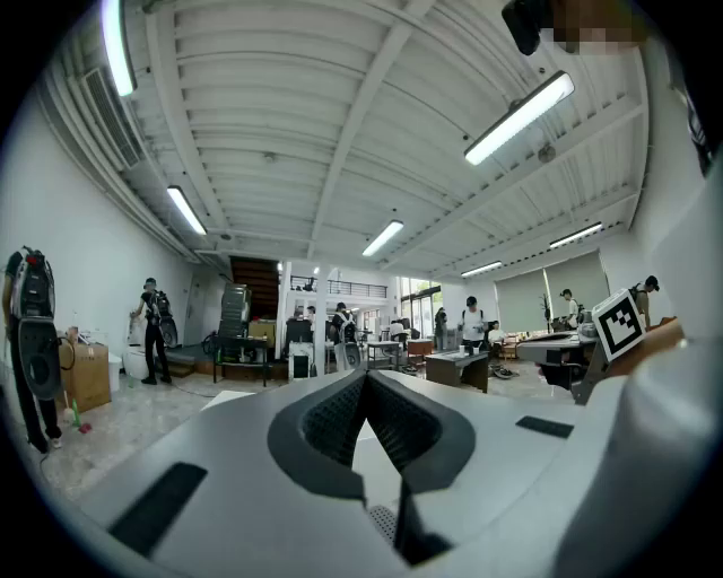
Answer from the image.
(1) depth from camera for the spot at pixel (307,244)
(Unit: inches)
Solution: 134.8 in
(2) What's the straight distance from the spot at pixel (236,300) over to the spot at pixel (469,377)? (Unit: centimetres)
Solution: 446.1 cm
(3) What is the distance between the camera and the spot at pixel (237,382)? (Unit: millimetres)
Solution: 2433 mm
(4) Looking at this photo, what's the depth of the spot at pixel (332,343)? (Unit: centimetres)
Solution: 351.4 cm
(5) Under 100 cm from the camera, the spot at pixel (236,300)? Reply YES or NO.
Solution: NO
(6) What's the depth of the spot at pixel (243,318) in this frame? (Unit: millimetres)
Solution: 3114 mm
